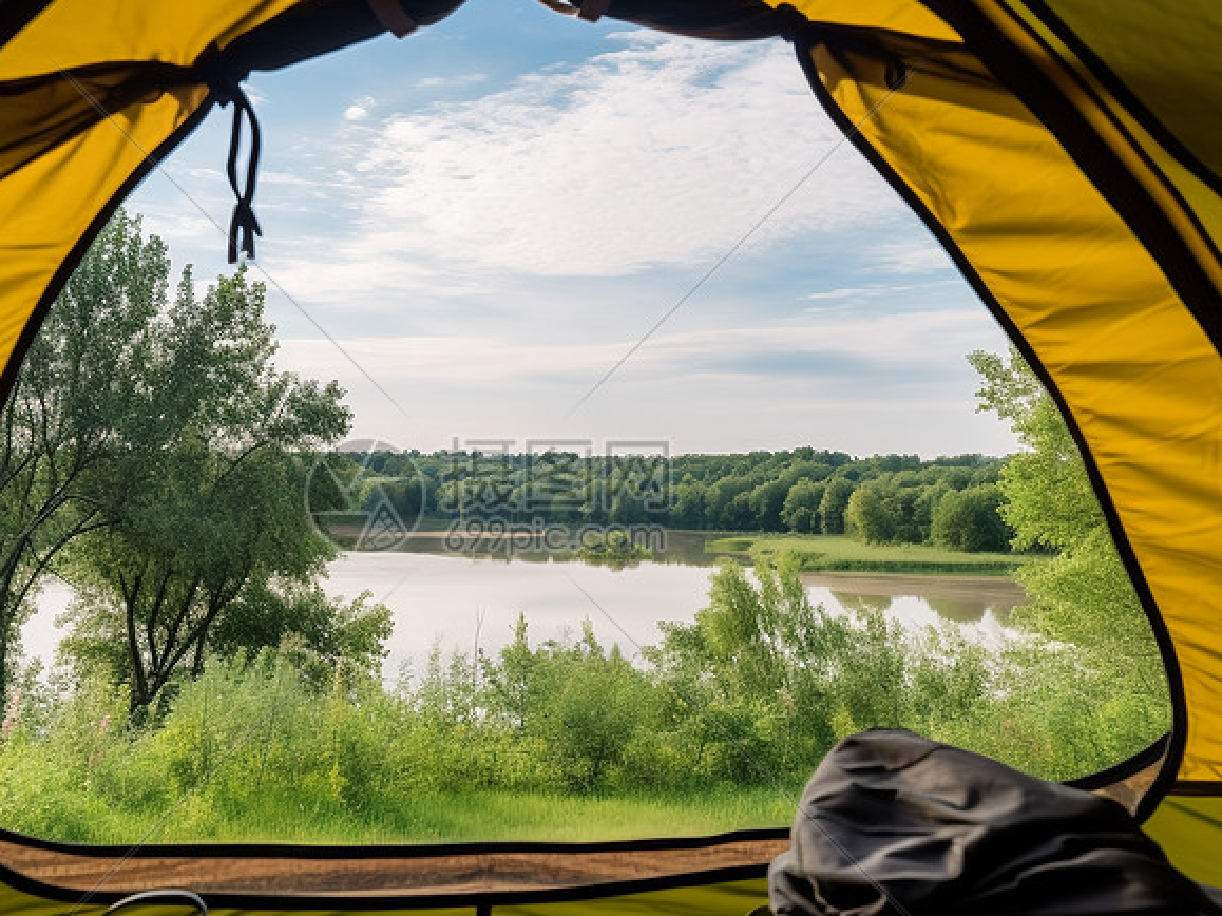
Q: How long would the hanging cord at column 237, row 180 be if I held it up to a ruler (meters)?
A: Somewhere around 0.18 metres.
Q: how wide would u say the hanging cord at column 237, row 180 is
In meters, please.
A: Just about 0.03 metres.
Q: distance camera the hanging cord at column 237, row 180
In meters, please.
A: Somewhere near 1.20 metres.
